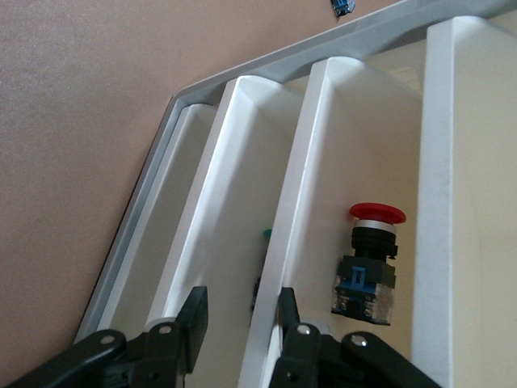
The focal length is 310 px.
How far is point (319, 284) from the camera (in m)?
0.19
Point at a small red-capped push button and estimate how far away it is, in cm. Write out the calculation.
Location: (368, 210)
Endpoints: (351, 208), (405, 217)
Span in pixels = √((405 - 351)² + (217 - 208)²) = 55 px
Real span ≈ 3.9 cm
Depth = focal length · real span / span in pixels = 310 · 3.9 / 55 = 22.0 cm
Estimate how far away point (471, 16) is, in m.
0.15
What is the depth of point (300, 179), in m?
0.17
